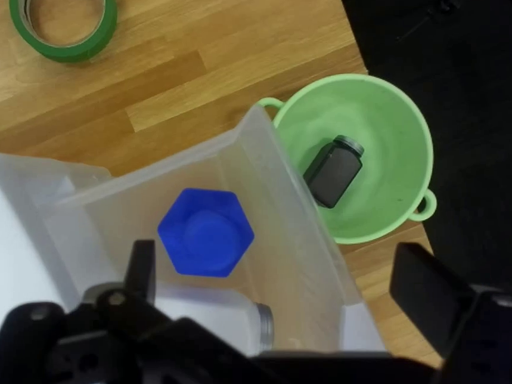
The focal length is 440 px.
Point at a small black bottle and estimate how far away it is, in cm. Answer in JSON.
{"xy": [332, 172], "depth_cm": 42.3}
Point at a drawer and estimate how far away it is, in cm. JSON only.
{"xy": [304, 279], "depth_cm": 20.4}
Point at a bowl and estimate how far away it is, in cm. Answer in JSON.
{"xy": [391, 165], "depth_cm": 45.2}
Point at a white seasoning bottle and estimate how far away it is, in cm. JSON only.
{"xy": [211, 311], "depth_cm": 19.6}
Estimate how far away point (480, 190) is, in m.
1.27
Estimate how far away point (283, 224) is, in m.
0.20
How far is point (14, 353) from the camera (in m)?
0.09
